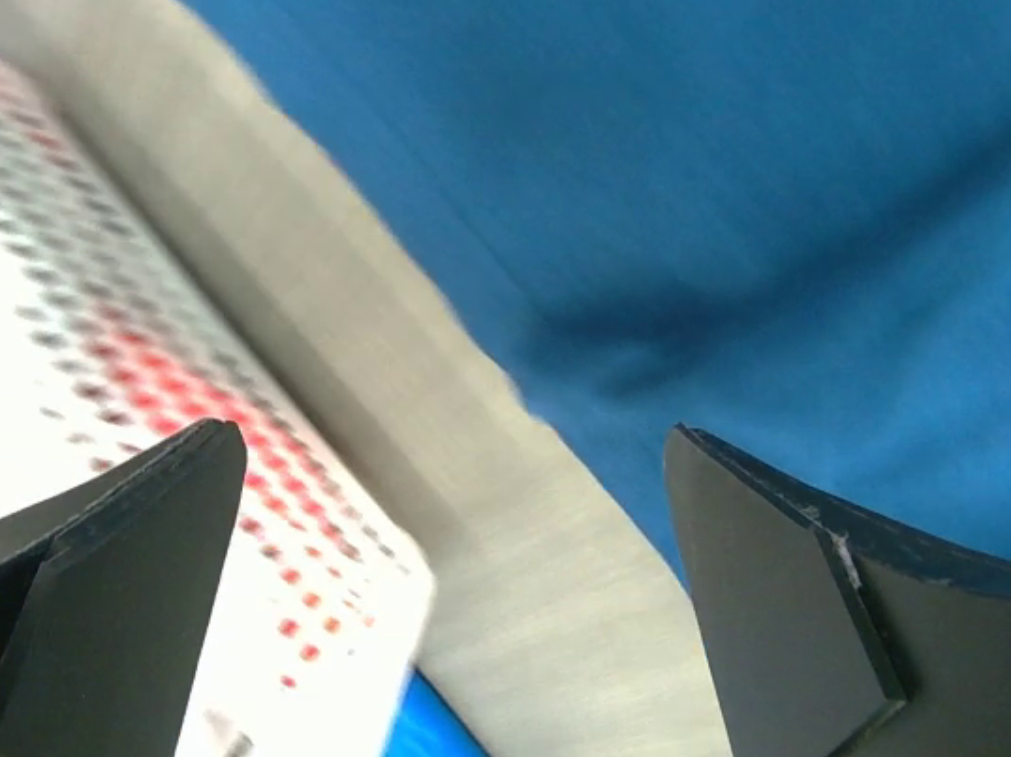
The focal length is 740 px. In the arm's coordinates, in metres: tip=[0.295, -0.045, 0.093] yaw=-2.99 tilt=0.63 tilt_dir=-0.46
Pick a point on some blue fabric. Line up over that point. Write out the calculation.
Blue fabric: at (716, 151)
Going straight down, the gripper lands at: (594, 290)
Error right in the image ≈ 0.026 m
Error up in the image ≈ 0.044 m
Image right, in the arm's axes = (cos(yaw), sin(yaw)) = (cos(-2.99), sin(-2.99)) = (-0.989, -0.151)
Image up, in the arm's axes = (-sin(yaw), cos(yaw)) = (0.151, -0.989)
Move = error right × image right + error up × image up = 0.026 × (-0.989, -0.151) + 0.044 × (0.151, -0.989) = (-0.019, -0.047) m
New position = tip + move = (0.295, -0.045) + (-0.019, -0.047) = (0.276, -0.092) m
Distance to move = √((-0.019)² + (-0.047)²) = 0.051 m
Lined up before the move (within 0.02 m)? 0.051 ≥ 0.02, so no
